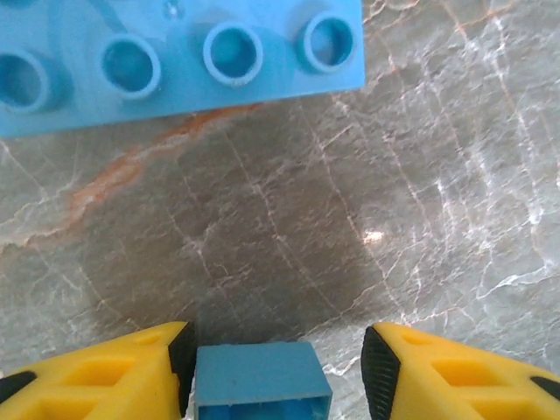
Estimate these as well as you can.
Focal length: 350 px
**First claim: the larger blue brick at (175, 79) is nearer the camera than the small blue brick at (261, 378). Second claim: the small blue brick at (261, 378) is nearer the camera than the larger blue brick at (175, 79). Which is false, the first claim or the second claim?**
the second claim

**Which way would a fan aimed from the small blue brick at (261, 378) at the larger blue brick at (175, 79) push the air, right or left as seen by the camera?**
left

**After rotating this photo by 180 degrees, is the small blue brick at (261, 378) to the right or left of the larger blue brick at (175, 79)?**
left

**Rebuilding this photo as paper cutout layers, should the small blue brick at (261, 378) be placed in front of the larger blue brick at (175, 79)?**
no

